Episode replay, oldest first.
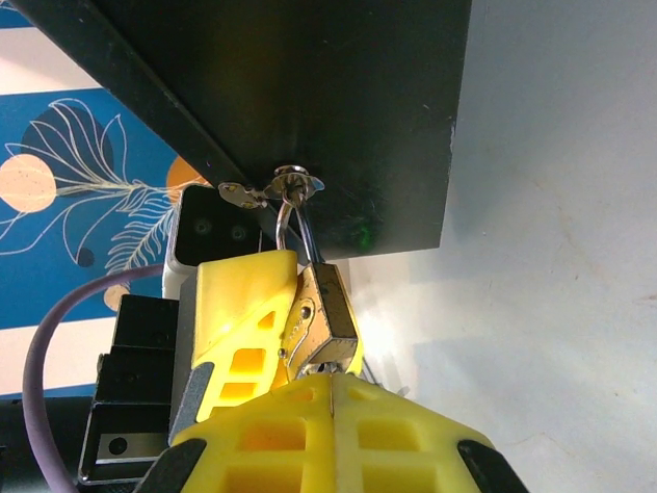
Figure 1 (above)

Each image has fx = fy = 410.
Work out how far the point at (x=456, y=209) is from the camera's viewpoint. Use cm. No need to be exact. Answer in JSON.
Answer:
{"value_cm": 24}
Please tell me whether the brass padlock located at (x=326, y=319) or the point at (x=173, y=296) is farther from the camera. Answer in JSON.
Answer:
{"value": "point at (x=173, y=296)"}
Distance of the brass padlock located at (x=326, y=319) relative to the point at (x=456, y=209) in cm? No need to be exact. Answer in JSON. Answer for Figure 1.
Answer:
{"value_cm": 17}
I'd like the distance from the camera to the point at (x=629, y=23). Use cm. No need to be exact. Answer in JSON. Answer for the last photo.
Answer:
{"value_cm": 11}
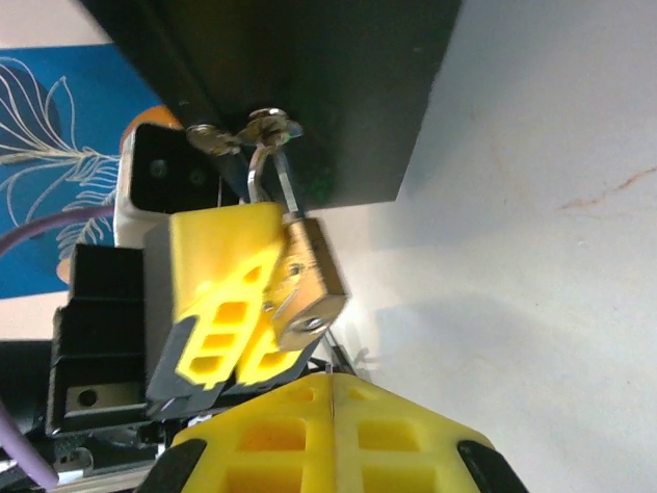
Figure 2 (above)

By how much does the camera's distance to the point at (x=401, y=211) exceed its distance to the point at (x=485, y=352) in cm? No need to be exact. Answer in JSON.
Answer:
{"value_cm": 8}
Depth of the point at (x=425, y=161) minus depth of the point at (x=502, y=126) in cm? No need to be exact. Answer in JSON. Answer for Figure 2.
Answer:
{"value_cm": 7}
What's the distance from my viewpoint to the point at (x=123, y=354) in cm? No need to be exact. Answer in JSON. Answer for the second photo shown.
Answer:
{"value_cm": 15}
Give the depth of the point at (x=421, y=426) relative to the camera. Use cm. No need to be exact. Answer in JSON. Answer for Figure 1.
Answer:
{"value_cm": 7}
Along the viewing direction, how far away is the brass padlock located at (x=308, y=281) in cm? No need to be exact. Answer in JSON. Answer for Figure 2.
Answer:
{"value_cm": 10}
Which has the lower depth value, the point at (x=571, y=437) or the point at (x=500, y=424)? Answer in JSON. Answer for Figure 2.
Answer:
{"value": "point at (x=571, y=437)"}
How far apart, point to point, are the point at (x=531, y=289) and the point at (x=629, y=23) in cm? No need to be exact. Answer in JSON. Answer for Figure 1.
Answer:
{"value_cm": 10}
